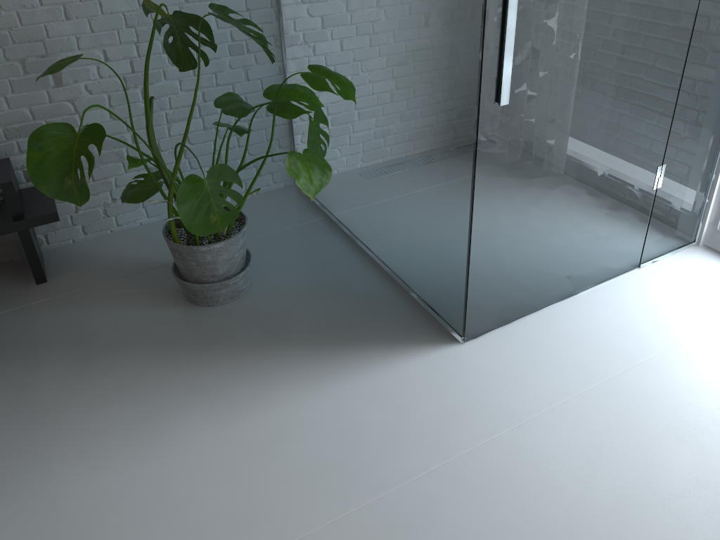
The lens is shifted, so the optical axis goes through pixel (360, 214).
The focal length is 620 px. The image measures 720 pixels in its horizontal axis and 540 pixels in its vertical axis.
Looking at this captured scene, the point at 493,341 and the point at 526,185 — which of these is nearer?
the point at 526,185

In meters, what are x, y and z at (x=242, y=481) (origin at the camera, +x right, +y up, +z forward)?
(-0.31, -0.71, 1.65)

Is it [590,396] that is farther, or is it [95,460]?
[590,396]

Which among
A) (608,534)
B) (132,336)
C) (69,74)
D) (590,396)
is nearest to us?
(608,534)

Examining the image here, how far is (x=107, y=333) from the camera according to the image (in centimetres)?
219

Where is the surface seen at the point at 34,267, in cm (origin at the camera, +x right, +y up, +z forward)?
(-127, -21, 243)

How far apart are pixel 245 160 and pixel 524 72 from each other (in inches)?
63.9

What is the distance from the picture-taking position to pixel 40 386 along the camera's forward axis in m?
1.97

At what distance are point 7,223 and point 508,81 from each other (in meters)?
1.84

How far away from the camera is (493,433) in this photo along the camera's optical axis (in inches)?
69.0

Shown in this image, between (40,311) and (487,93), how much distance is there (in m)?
1.80

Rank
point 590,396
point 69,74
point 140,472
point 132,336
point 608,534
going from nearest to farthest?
point 608,534 < point 140,472 < point 590,396 < point 132,336 < point 69,74

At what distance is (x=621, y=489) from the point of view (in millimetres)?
1586

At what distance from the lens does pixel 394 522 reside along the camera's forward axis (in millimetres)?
1529

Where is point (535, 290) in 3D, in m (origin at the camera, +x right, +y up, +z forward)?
(0.61, -0.26, 2.15)

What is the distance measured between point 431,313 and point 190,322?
2.83 feet

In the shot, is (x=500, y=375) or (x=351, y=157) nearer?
(x=500, y=375)

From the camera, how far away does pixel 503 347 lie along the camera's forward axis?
206cm

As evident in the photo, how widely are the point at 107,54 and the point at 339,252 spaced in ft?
4.01

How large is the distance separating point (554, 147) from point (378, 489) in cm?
110

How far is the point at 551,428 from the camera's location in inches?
69.3

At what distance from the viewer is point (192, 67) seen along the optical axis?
2.28 metres

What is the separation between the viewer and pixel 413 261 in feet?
7.37
